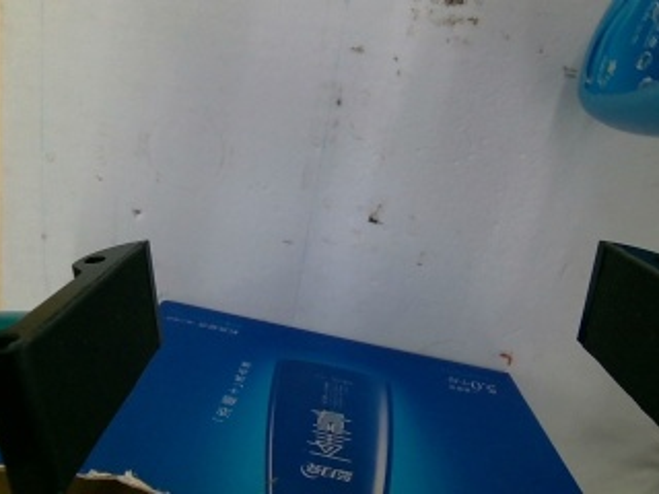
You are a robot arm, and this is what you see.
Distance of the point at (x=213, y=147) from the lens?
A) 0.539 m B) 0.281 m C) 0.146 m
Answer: B) 0.281 m
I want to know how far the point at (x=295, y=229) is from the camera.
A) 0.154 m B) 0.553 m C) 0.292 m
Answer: C) 0.292 m
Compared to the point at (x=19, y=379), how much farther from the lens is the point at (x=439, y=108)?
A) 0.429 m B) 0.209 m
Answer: B) 0.209 m
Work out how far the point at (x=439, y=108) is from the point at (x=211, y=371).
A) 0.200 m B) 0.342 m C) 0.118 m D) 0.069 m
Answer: A) 0.200 m
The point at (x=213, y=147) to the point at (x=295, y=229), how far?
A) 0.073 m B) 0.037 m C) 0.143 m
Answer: A) 0.073 m
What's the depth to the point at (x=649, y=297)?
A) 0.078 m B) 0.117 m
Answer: A) 0.078 m
